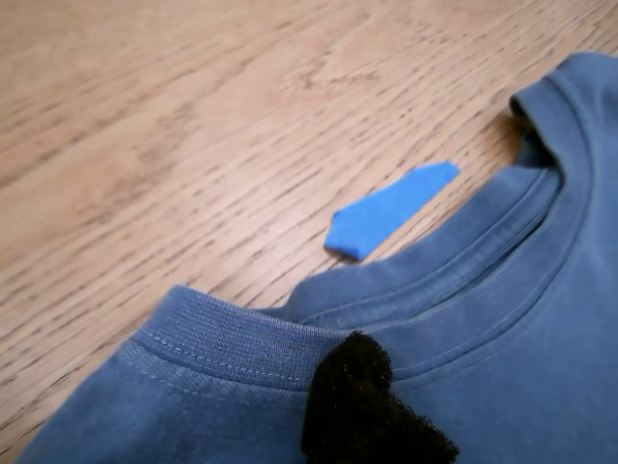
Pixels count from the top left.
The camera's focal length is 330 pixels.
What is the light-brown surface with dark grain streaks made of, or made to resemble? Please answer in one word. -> Wood
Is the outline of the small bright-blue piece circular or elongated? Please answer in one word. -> Elongated
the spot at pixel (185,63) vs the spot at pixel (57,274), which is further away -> the spot at pixel (185,63)
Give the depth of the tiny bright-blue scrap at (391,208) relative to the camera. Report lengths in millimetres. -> around 133 mm
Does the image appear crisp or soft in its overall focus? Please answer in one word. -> Soft
